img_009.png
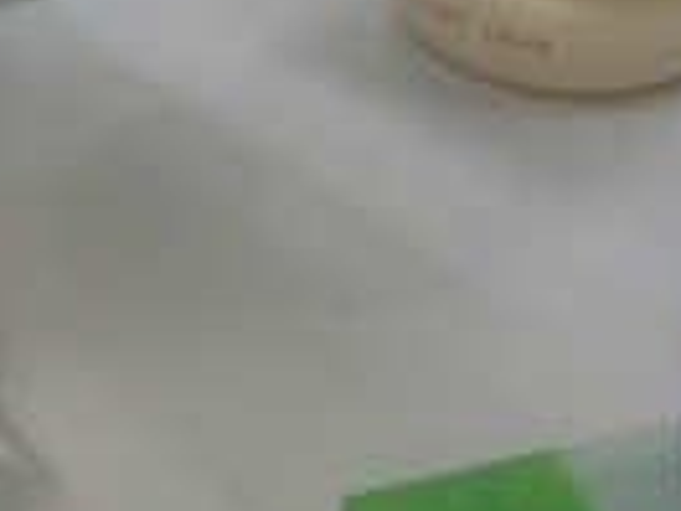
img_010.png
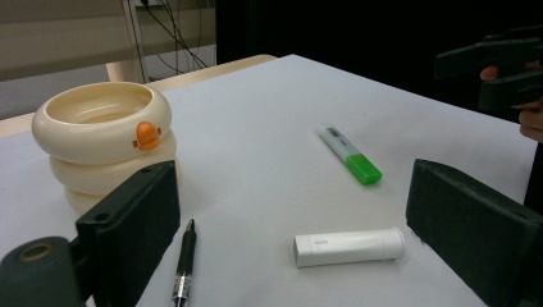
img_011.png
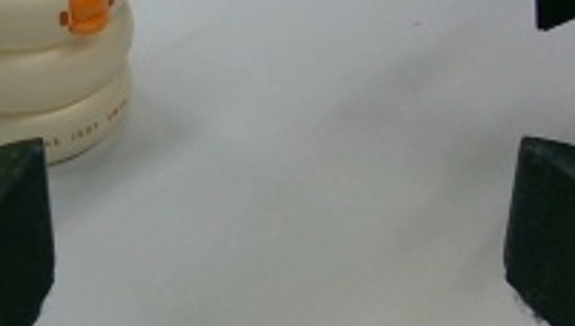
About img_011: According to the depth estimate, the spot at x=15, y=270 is 7.9 centimetres from the camera.
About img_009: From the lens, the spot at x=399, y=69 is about 32.6 centimetres away.
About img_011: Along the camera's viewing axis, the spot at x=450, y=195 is 31.3 centimetres out.
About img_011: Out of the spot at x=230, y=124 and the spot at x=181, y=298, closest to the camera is the spot at x=181, y=298.
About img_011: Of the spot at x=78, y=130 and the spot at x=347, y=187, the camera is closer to the spot at x=78, y=130.
